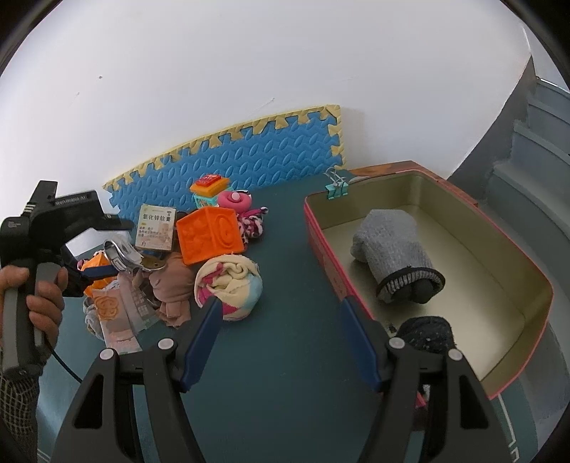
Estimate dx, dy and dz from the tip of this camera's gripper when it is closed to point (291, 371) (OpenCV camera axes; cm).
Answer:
(0.8, 6.9, 2.8)

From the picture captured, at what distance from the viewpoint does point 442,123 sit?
43.3 cm

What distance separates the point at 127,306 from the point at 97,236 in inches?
18.16

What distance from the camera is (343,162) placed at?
454mm

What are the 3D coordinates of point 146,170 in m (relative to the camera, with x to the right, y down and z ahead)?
(-0.302, -0.163, 0.405)

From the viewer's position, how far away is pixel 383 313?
176mm

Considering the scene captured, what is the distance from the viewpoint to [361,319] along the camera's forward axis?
89 millimetres

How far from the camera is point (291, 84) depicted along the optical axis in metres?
0.372

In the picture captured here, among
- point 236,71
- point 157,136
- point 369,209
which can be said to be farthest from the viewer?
point 157,136

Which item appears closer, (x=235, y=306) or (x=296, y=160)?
(x=235, y=306)

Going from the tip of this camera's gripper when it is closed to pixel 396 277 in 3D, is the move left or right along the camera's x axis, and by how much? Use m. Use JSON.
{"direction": "right", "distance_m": 0.084}

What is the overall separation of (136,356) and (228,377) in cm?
12.0

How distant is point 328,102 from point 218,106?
0.781 ft

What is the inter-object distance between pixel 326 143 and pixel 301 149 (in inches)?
2.22

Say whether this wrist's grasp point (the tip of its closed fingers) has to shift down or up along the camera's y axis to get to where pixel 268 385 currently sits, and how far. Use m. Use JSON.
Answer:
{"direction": "down", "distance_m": 0.080}

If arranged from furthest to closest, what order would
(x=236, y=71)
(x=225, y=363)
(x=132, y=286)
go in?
(x=236, y=71), (x=132, y=286), (x=225, y=363)

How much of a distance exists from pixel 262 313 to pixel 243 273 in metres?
0.045

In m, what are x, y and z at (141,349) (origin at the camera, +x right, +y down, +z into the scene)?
(-0.153, 0.117, 0.182)

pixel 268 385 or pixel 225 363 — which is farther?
pixel 225 363

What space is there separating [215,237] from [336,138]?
1.156 ft

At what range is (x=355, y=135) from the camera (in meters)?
0.452

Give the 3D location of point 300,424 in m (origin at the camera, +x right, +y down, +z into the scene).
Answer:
(0.014, 0.135, 0.120)

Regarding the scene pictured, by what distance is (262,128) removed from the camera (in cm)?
39.3

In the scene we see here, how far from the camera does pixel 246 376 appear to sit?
0.524 ft

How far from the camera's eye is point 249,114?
0.401 metres

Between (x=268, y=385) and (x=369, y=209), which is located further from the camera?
(x=369, y=209)

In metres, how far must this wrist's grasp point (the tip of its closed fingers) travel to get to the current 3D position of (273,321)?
0.079
